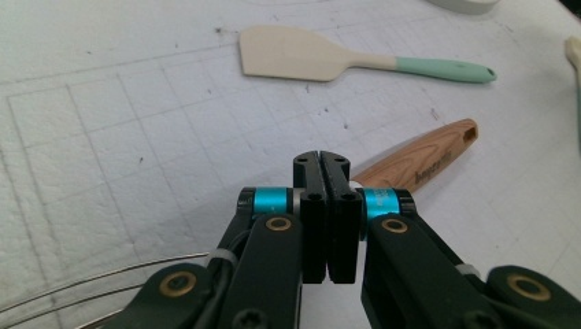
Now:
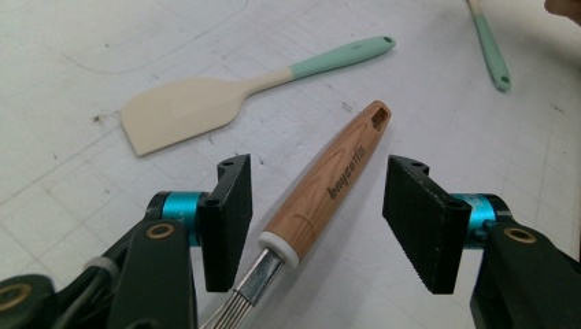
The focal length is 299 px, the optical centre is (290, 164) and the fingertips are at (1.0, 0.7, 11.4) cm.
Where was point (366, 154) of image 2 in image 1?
[449, 161]
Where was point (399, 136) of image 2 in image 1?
[476, 160]
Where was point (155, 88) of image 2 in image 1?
[275, 26]
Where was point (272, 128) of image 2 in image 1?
[363, 102]
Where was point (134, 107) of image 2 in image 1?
[253, 34]
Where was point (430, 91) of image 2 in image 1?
[516, 134]
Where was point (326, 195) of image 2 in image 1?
[413, 177]
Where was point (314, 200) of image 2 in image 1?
[403, 176]
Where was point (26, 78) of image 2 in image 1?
out of view
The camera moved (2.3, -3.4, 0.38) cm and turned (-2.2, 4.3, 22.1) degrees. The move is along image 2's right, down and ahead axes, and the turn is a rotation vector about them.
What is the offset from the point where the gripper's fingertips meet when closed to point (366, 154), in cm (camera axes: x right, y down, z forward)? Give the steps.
Match in image 1: (449, 161)
Lens distortion: small
Without the rotation = (449, 161) rotated by (2.2, -4.3, -22.1) degrees = (408, 96)
Shift in y = 96 - 154 = -58 px
Pixels from centre = 96 - 164 = -68 px
Depth = (focal length * move down - pixels from centre * move ahead) / shift = (299 * (-3.4) - (-68) * 0.38) / (-58) = (-1016.6 - (-25.84)) / (-58) = -990.76 / (-58) = 17.1 cm
Right of the camera = (x - centre x) * depth / focal length = (366 - 290) * 17.1 / 299 = 4.3 cm
Down from the camera = (y - centre y) * depth / focal length = (154 - 164) * 17.1 / 299 = -0.6 cm
From the fingertips = (right, down, depth) - fingertips = (4.3, -0.6, 17.1) - (1.0, 0.7, 11.4) = (3.3, -1.3, 5.7) cm
Between the fingers? no
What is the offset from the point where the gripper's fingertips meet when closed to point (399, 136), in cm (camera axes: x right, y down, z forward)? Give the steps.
Match in image 1: (476, 160)
Lens distortion: small
Without the rotation = (476, 160) rotated by (2.2, -4.3, -22.1) degrees = (431, 86)
Shift in y = 86 - 136 = -50 px
Pixels from centre = 86 - 164 = -78 px
Depth = (focal length * move down - pixels from centre * move ahead) / shift = (299 * (-3.4) - (-78) * 0.38) / (-50) = (-1016.6 - (-29.64)) / (-50) = -986.96 / (-50) = 19.7 cm
Right of the camera = (x - centre x) * depth / focal length = (399 - 290) * 19.7 / 299 = 7.2 cm
Down from the camera = (y - centre y) * depth / focal length = (136 - 164) * 19.7 / 299 = -1.8 cm
From the fingertips = (right, down, depth) - fingertips = (7.2, -1.8, 19.7) - (1.0, 0.7, 11.4) = (6.2, -2.5, 8.3) cm
Between the fingers? no
